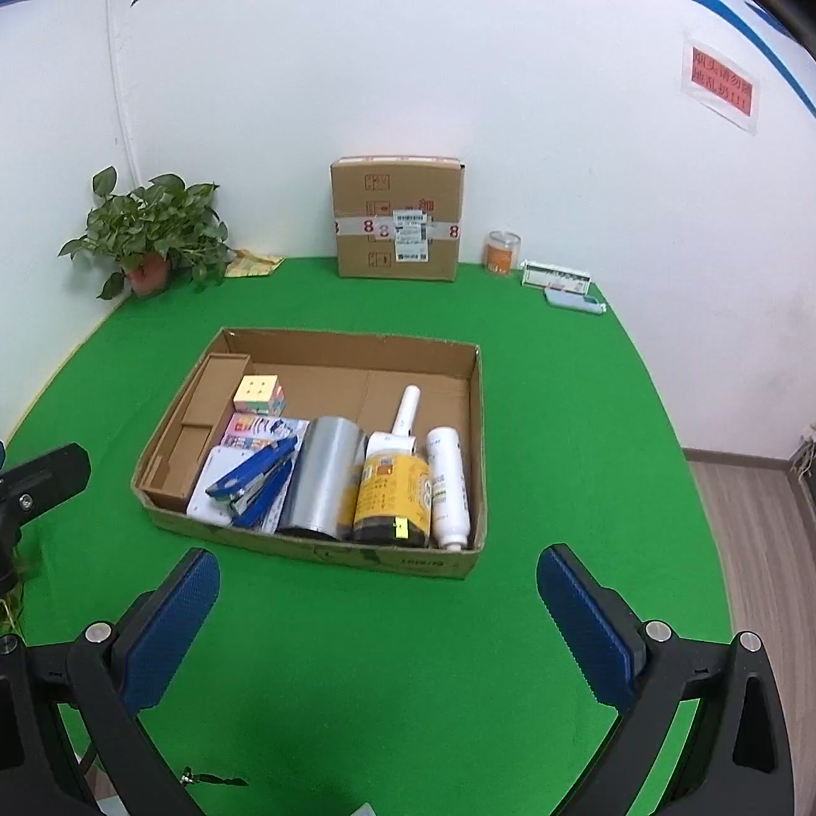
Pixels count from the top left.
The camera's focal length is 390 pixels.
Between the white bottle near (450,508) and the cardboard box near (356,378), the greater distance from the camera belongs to the cardboard box.
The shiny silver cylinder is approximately 8.0 centimeters in width.
